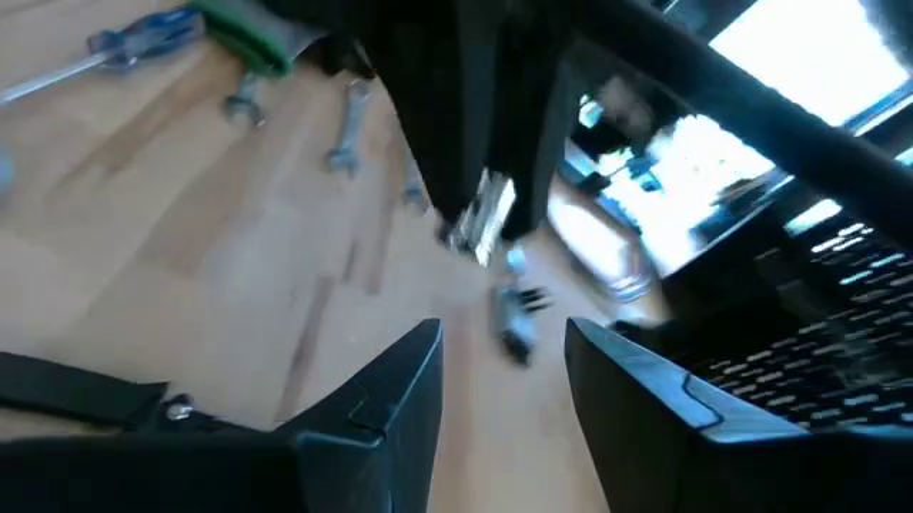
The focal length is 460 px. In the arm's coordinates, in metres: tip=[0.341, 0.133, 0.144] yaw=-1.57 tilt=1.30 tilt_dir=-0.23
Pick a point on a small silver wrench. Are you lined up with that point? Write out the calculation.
Small silver wrench: at (340, 157)
Spot straight below the gripper: below the image
Offset right in the image: about -0.027 m
Offset up in the image: about 0.269 m
Image right, in the arm's axes = (cos(yaw), sin(yaw)) = (cos(-1.57), sin(-1.57)) = (0.001, -1.000)
Image up, in the arm's axes = (-sin(yaw), cos(yaw)) = (1.000, 0.001)
Move = offset right * image right + offset up * image up = -0.027 * (0.001, -1.000) + 0.269 * (1.000, 0.001) = (0.269, 0.027) m
Target = tip + move = (0.341, 0.133) + (0.269, 0.027) = (0.610, 0.160) m
Distance to move = sqrt(0.269^2 + 0.027^2) = 0.270 m
Lined up (within 0.02 m)? 0.270 >= 0.02, so no
